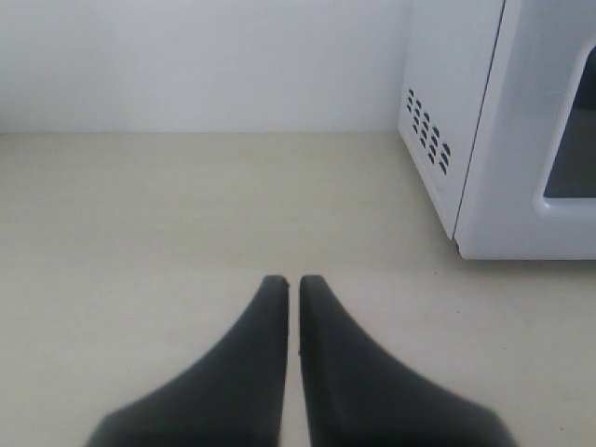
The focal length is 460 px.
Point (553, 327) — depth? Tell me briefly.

The z-distance from the camera to point (553, 327) is 33.9 centimeters.

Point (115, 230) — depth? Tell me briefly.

The z-distance from the camera to point (115, 230) is 44.1 centimeters.

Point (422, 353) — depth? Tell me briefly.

The z-distance from the camera to point (422, 353) is 32.0 centimeters.

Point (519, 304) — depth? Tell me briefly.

The z-distance from the camera to point (519, 304) is 35.7 centimeters.

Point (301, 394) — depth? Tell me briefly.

The z-distance from the camera to point (301, 394) is 8.5 centimeters.

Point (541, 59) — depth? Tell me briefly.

The z-distance from the camera to point (541, 59) is 29.0 centimeters.

